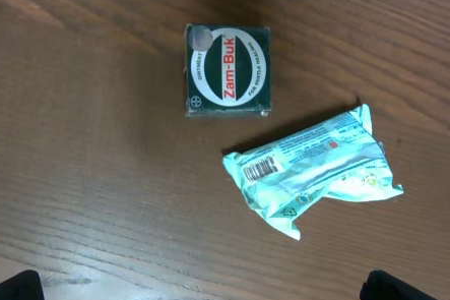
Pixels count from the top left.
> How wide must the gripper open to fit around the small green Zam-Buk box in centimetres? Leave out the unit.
6.2
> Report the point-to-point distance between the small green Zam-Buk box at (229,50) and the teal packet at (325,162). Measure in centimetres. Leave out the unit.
10.7
